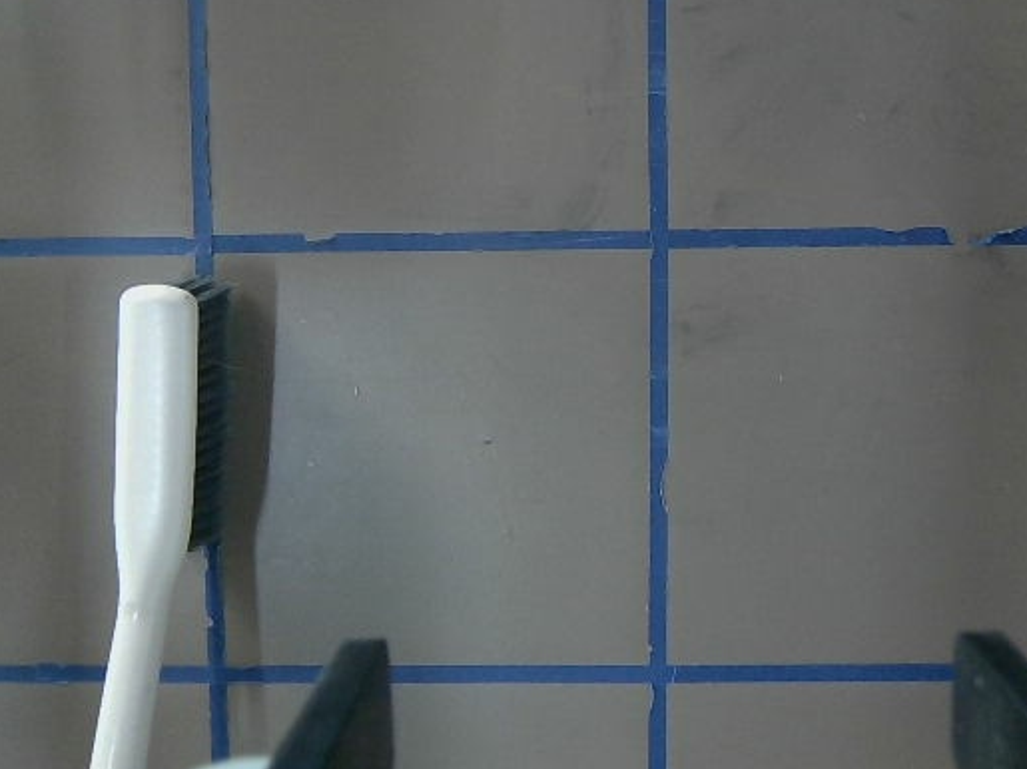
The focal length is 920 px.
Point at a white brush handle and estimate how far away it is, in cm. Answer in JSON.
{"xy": [158, 313], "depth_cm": 44.0}
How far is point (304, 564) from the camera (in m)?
0.507
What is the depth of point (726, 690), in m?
0.508
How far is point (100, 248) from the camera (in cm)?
49.4
